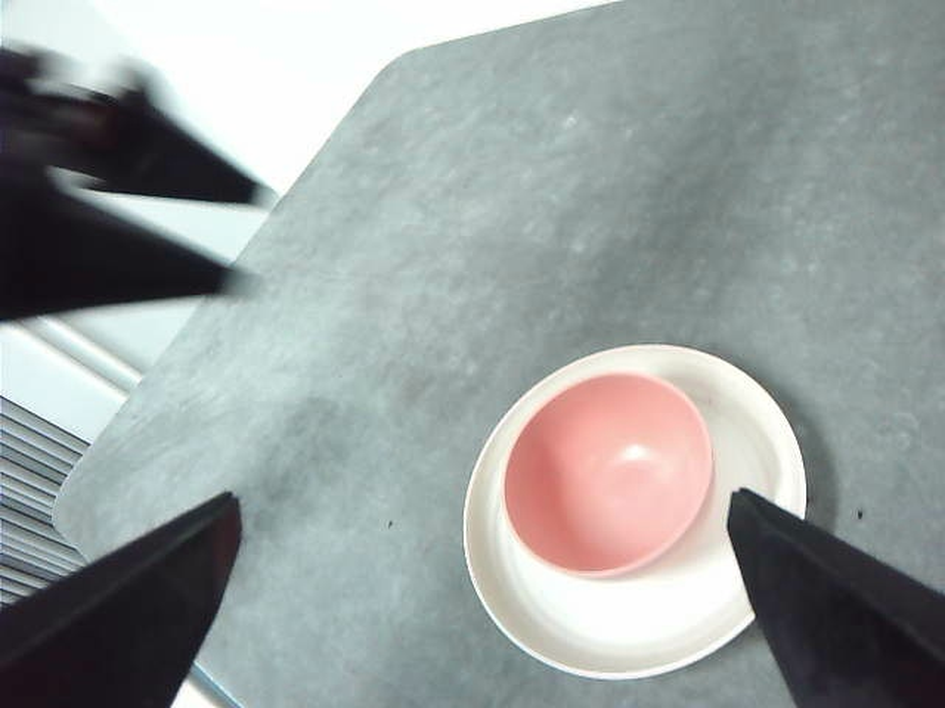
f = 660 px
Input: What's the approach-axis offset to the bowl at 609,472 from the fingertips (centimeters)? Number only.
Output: 25.4
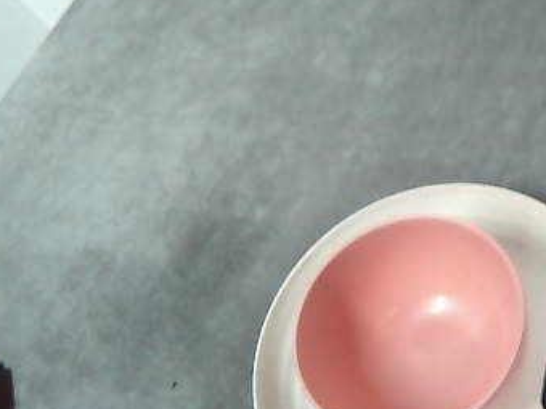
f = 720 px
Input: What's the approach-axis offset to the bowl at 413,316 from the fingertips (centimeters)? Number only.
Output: 25.9
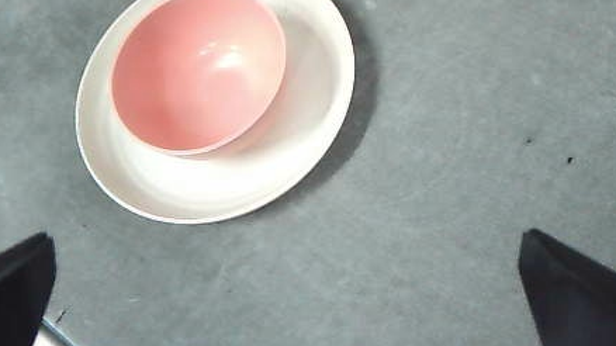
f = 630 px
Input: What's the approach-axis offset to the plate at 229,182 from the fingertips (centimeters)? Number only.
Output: 26.6
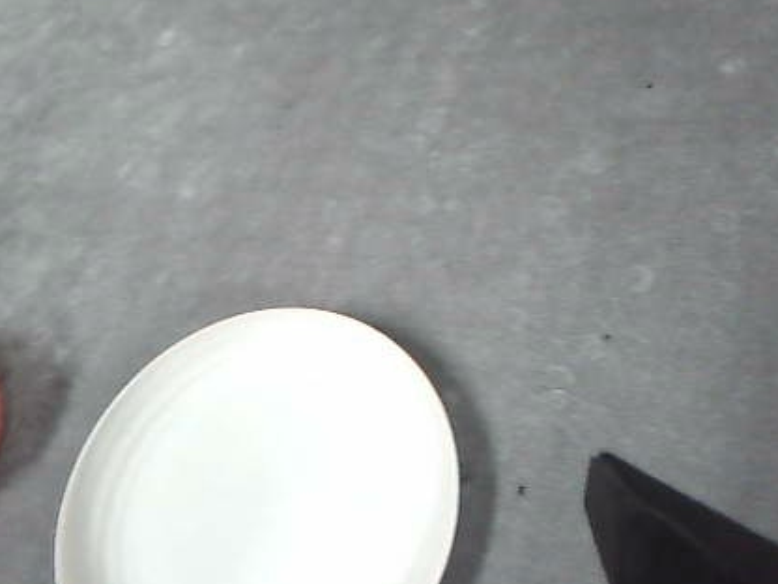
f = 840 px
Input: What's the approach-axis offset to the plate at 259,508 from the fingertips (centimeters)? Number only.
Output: 23.5
